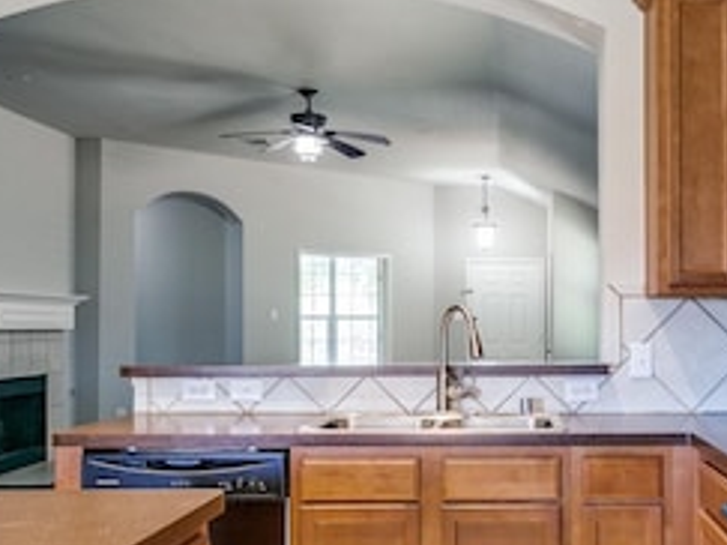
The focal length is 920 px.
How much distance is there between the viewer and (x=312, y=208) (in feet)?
31.1

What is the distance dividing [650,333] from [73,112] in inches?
210

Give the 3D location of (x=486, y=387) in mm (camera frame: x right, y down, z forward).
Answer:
(441, 407, 3202)

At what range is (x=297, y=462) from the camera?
2.73 m

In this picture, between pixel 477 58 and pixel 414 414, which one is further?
pixel 477 58

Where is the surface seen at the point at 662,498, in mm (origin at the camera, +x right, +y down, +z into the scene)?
(871, 658, 2543)

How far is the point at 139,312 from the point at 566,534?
696 centimetres

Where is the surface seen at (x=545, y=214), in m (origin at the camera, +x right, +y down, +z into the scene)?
(2.06, -0.65, 10.12)

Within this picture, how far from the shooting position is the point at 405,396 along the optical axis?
10.7 ft

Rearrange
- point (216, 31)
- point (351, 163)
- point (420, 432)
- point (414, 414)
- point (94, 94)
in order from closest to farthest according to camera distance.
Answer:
point (420, 432) < point (414, 414) < point (216, 31) < point (94, 94) < point (351, 163)

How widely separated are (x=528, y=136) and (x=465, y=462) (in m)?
4.59

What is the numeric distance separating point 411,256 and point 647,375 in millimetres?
6982

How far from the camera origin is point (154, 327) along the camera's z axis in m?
9.23

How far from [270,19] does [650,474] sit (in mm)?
3290

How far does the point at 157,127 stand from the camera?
768 cm

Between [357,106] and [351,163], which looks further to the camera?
[351,163]

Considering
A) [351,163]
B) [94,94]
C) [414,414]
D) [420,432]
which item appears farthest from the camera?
[351,163]

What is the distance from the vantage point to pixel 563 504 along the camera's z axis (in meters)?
2.60

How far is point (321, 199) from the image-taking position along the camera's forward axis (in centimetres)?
954

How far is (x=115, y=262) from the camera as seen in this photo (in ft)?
26.7

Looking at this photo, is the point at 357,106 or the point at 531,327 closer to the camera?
the point at 357,106

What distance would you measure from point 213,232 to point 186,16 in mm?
4813

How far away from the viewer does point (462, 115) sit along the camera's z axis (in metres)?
6.85
